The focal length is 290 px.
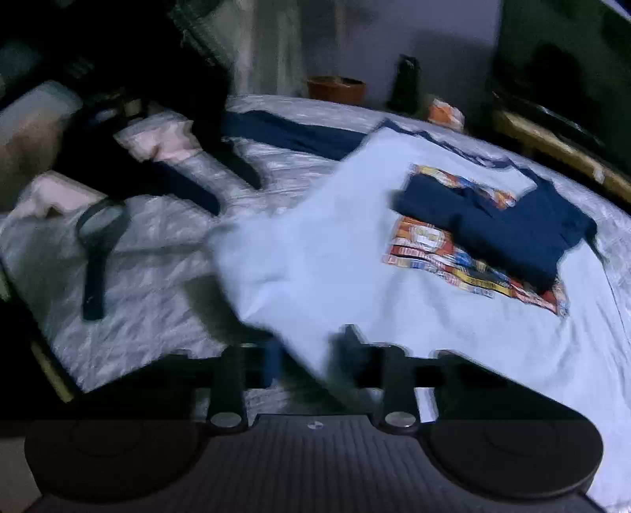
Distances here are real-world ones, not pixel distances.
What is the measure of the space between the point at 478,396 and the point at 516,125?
1029 millimetres

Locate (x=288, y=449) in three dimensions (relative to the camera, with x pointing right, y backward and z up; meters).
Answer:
(-0.005, -0.048, -0.034)

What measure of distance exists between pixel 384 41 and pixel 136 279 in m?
1.412

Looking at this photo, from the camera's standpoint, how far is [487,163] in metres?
0.393

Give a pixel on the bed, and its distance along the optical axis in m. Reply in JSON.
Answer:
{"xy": [158, 316], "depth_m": 0.176}

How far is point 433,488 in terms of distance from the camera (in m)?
0.035

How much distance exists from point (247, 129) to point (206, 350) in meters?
0.374

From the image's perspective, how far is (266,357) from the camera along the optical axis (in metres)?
0.095

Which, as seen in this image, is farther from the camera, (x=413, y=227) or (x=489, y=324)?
(x=413, y=227)

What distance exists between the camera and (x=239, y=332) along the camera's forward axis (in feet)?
0.564

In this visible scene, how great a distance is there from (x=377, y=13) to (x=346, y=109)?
96.1 centimetres

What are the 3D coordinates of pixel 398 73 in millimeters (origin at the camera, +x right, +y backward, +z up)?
(337, -979, 767)

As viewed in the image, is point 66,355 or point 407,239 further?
point 407,239

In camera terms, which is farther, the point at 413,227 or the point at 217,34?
the point at 217,34

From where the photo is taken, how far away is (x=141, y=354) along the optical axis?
153mm

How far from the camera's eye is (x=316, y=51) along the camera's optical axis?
116.0cm

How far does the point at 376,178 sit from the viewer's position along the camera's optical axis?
0.312 m

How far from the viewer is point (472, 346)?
0.163 m
